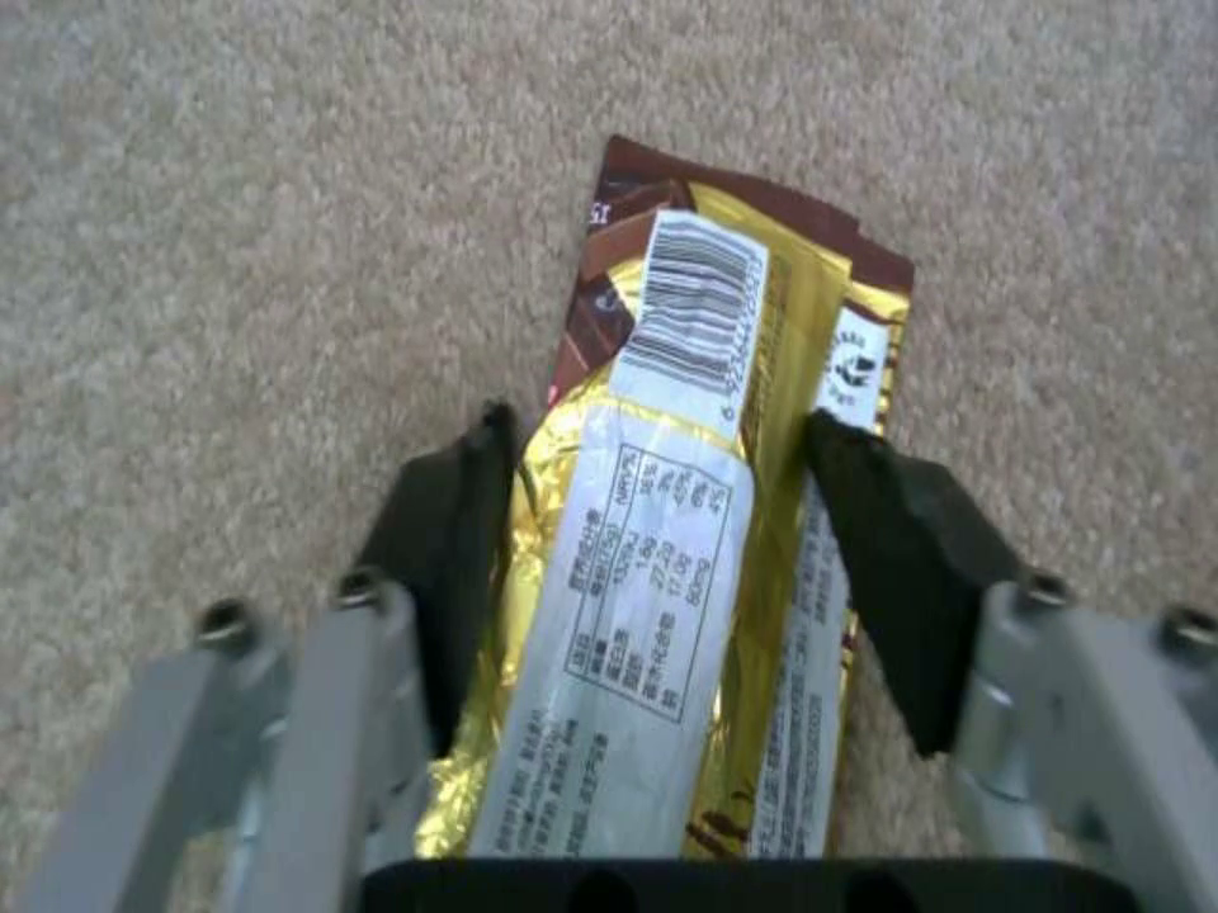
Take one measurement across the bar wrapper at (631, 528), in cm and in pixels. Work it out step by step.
Physical span ≈ 5.5 cm
Opposite edges: (513, 495), (790, 573)
Span in pixels = sqrt((790 - 513)^2 + (573 - 495)^2) = 288 px
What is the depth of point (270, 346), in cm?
12.6
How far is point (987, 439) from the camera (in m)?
0.132
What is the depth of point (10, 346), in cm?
12.1
